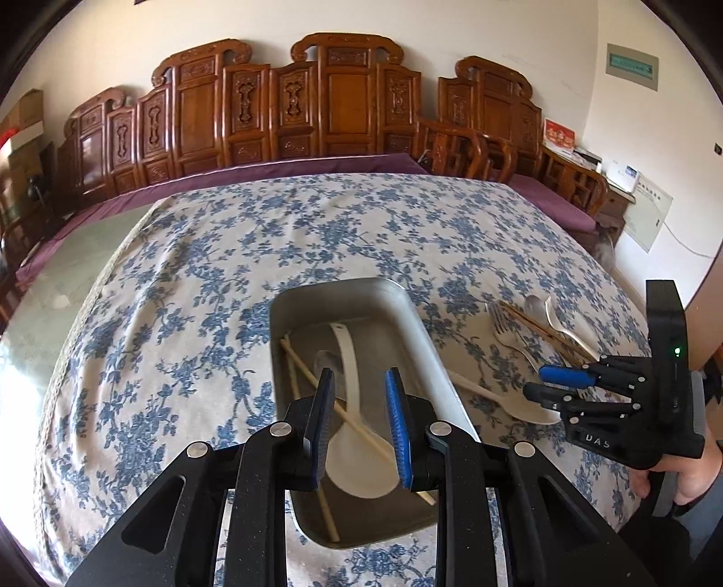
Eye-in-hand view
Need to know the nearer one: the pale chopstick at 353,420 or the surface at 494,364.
The pale chopstick at 353,420.
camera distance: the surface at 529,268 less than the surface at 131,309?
No.
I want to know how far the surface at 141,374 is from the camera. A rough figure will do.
22 centimeters.
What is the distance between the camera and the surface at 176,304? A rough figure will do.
29 centimeters.
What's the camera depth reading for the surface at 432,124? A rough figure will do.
96 centimeters.
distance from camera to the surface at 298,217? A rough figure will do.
45 centimeters.
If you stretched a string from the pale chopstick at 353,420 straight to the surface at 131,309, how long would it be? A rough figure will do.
33 centimeters.
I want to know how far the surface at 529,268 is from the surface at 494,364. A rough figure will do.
23 centimeters.
